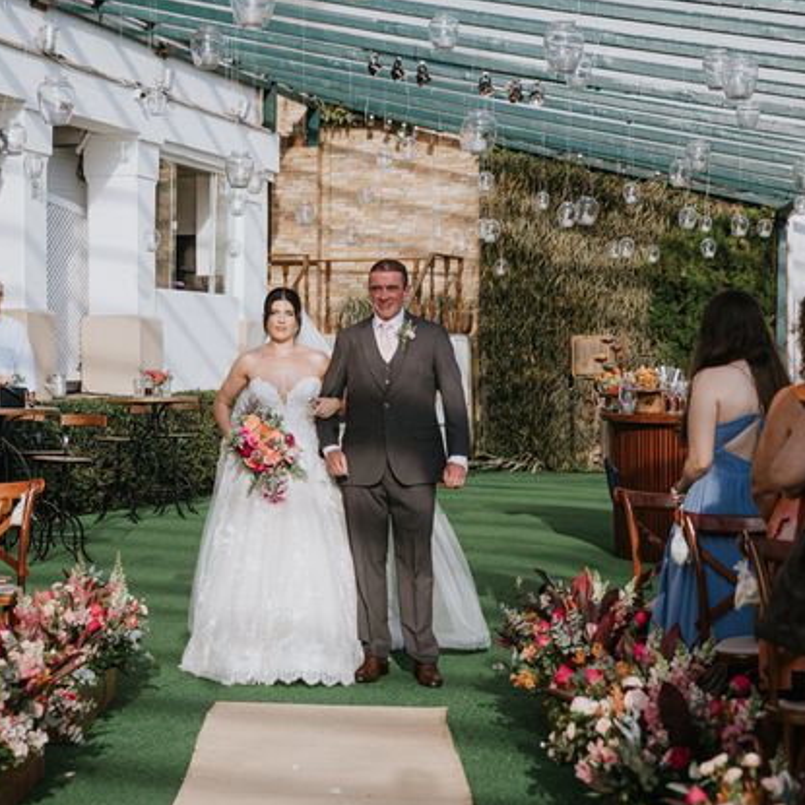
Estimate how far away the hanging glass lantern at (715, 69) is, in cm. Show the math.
Opposite edges: (717, 48), (710, 90)
Physical span ≈ 23.0 cm
Span in pixels = √((717 − 710)² + (90 − 48)²) = 43 px
Focal length ≈ 1440 px
Depth = focal length × physical span / span in pixels = 1440 × 23.0 / 43 = 770.2 cm
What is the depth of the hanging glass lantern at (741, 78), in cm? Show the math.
Opposite edges: (738, 55), (738, 101)
Physical span ≈ 24.6 cm
Span in pixels = 101 − 55 = 46 px
Depth = focal length × physical span / span in pixels = 1440 × 24.6 / 46 = 770.1 cm
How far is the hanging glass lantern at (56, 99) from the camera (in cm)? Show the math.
Opposite edges: (56, 73), (56, 125)
Physical span ≈ 37.6 cm
Span in pixels = 125 − 73 = 52 px
Depth = focal length × physical span / span in pixels = 1440 × 37.6 / 52 = 1041.2 cm
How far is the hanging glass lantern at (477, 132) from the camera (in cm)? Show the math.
Opposite edges: (479, 109), (479, 156)
Physical span ≈ 38.6 cm
Span in pixels = 156 − 109 = 47 px
Depth = focal length × physical span / span in pixels = 1440 × 38.6 / 47 = 1182.6 cm
